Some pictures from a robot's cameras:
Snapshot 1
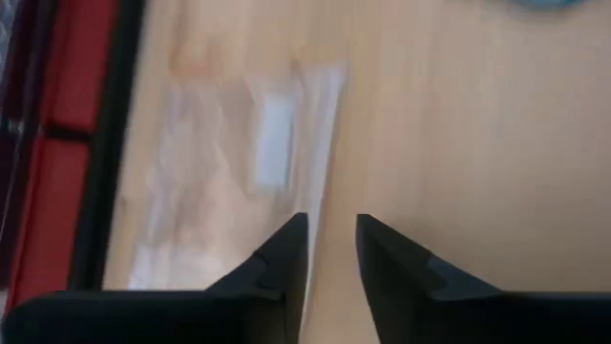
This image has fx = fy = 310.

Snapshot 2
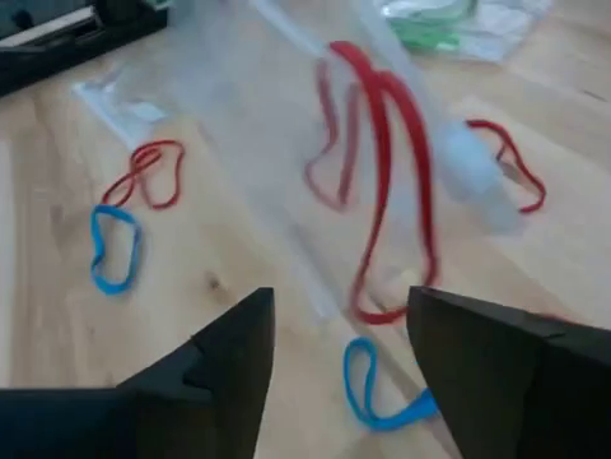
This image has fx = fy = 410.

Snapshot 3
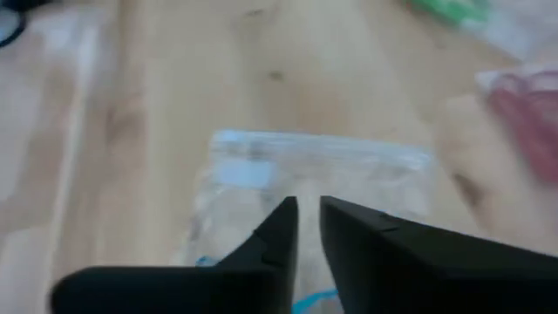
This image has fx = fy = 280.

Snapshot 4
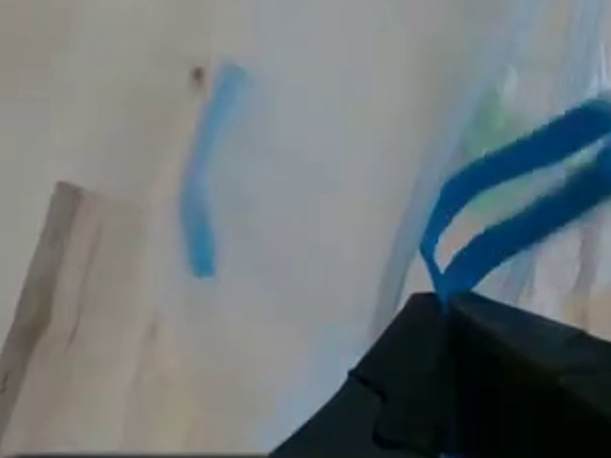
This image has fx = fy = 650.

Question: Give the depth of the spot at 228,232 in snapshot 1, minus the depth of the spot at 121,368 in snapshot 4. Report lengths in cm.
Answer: -7.8 centimetres

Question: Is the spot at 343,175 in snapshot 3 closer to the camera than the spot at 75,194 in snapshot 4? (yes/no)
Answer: Yes

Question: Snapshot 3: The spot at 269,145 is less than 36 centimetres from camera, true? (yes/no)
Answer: Yes

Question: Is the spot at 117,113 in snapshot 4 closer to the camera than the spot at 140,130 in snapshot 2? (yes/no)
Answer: Yes

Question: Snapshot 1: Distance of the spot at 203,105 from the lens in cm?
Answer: 19.6 centimetres

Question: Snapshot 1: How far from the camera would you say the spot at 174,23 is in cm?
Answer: 23.3 centimetres

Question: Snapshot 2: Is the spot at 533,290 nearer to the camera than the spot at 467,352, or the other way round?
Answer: The spot at 467,352

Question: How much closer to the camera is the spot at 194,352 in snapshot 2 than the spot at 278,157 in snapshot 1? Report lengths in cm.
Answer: 8.5 centimetres

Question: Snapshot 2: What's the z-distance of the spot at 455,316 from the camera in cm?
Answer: 8.3 centimetres

